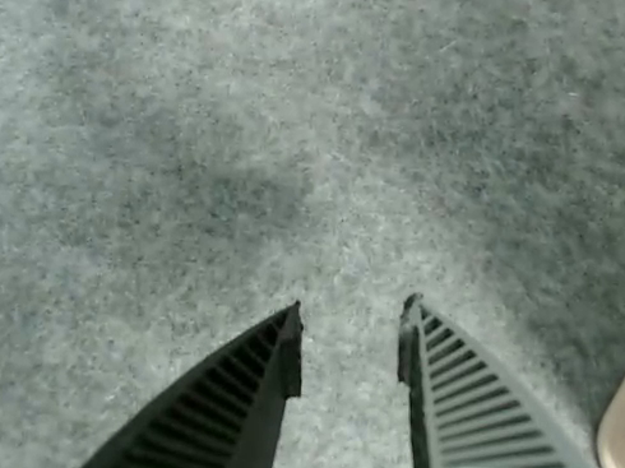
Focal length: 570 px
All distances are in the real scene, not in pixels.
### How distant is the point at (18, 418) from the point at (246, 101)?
4.8 inches

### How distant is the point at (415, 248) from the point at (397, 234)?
0.3 inches

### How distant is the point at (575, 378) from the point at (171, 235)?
5.1 inches

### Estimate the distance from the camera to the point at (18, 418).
7.1 inches

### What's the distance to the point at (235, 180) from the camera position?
7.3 inches

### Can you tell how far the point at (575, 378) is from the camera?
6.6 inches

